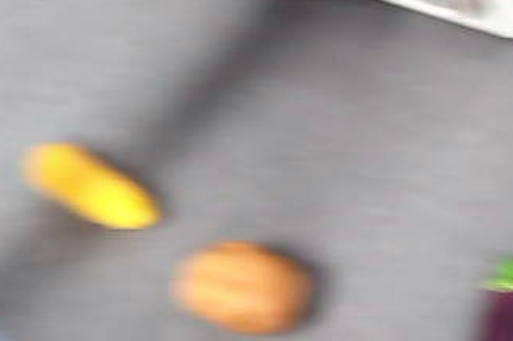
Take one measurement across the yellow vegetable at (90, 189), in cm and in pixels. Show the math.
Physical span ≈ 4.7 cm
Endpoints: (77, 212), (106, 163)
Span in the image = √((106 - 77)² + (212 - 163)²) = 57 px
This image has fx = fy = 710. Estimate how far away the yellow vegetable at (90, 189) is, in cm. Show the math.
Depth = focal length × physical span / span in the image = 710 × 4.7 / 57 = 58.5 cm
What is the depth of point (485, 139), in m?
0.524
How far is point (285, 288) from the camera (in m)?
0.481
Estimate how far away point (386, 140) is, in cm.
55.1
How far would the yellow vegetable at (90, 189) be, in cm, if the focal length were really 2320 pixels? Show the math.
Depth = focal length × physical span / span in the image = 2320 × 4.7 / 57 = 191.3 cm
